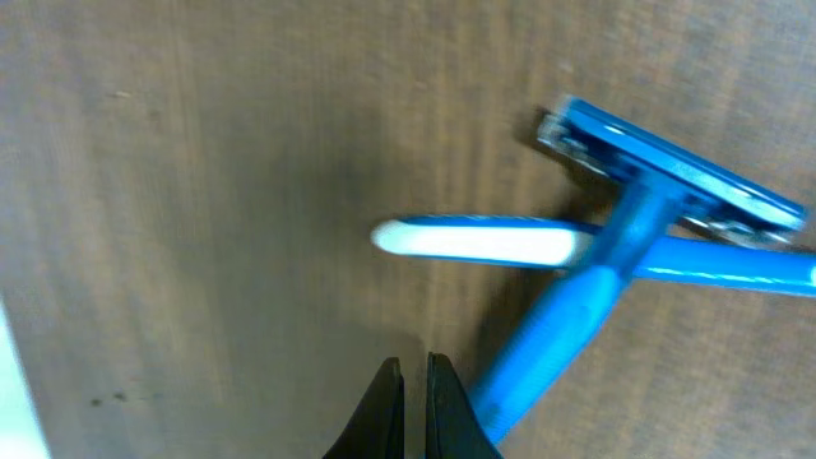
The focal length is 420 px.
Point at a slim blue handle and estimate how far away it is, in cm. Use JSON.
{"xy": [565, 318], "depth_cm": 8.1}
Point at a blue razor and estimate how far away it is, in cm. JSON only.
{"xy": [678, 186], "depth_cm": 7.3}
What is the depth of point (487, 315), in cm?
10.5
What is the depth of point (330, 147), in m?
0.110
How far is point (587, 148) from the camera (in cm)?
8.1
